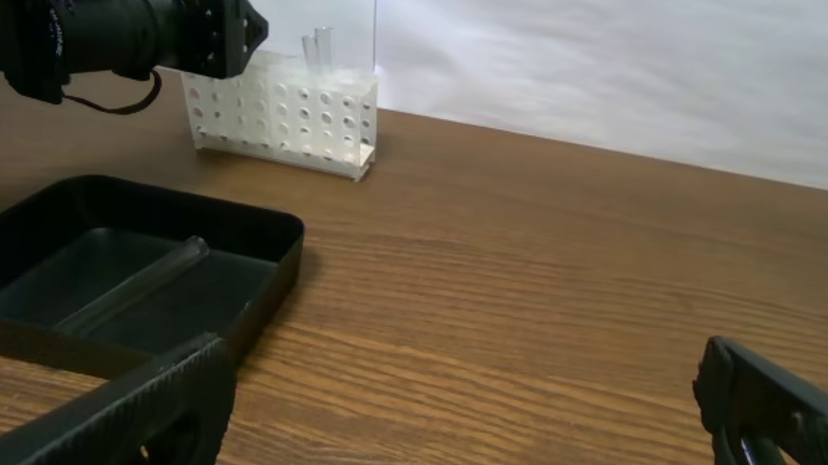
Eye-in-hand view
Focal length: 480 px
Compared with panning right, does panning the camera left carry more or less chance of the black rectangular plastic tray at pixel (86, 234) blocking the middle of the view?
More.
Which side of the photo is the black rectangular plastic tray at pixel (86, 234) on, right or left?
Left.
